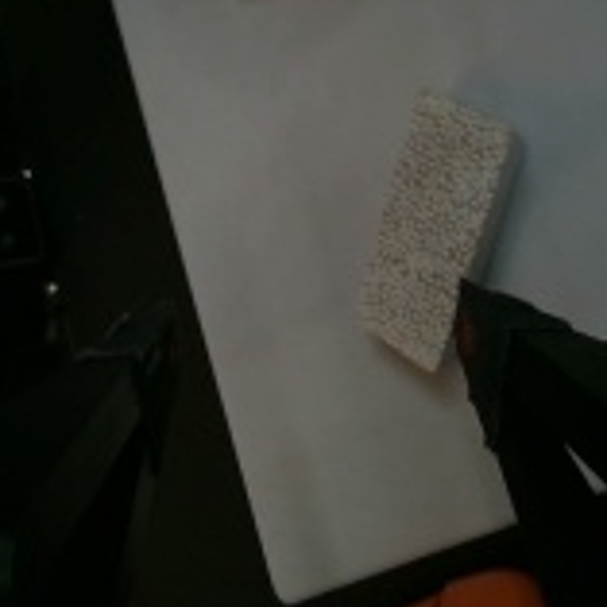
Question: Pick the farther one: the spot at pixel 110,63 or the spot at pixel 543,160.
Answer: spot at pixel 110,63

Question: Let me know the depth of the white mat near 566,28. Use m. Just the number.
Answer: 0.22

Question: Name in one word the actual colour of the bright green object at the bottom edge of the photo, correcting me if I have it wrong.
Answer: Orange

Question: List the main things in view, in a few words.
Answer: Speckled pale block, white board, dark gripper fingers, orange object.

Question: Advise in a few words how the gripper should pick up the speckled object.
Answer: Grip it gently across its narrow sides.

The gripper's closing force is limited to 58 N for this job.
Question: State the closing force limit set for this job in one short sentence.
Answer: The closing force limit is 58 N.

